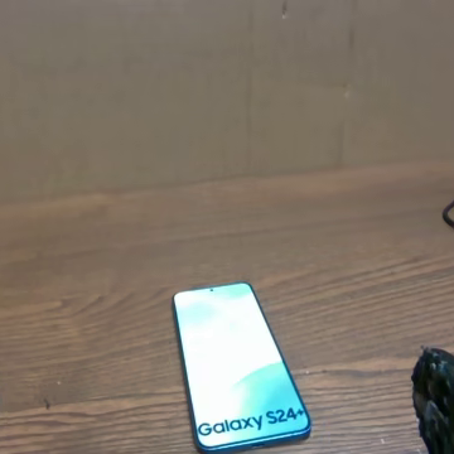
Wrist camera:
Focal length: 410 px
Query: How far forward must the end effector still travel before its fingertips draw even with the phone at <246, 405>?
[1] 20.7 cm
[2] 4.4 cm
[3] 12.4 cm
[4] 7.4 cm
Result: 3
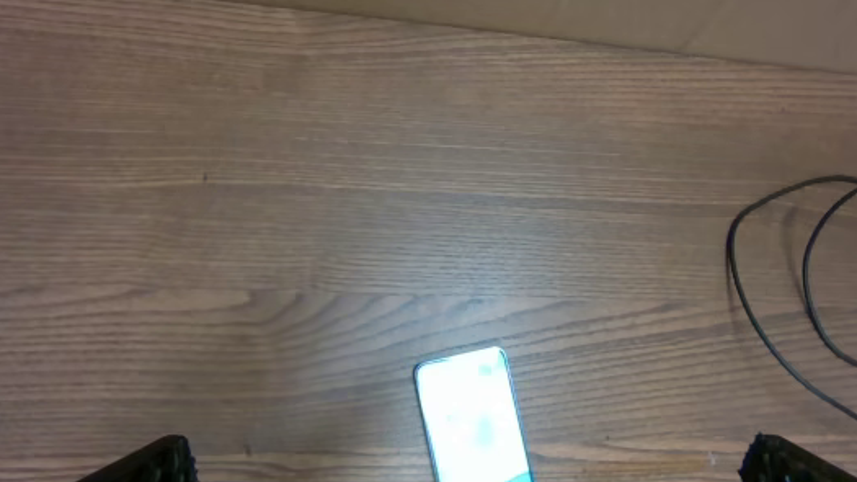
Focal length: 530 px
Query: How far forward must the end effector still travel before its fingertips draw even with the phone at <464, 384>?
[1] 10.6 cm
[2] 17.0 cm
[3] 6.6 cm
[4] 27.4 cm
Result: 4
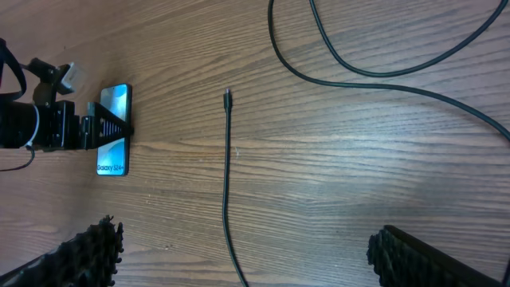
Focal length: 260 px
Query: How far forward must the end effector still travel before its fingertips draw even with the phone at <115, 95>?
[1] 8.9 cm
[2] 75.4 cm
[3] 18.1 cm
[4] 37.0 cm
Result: 4
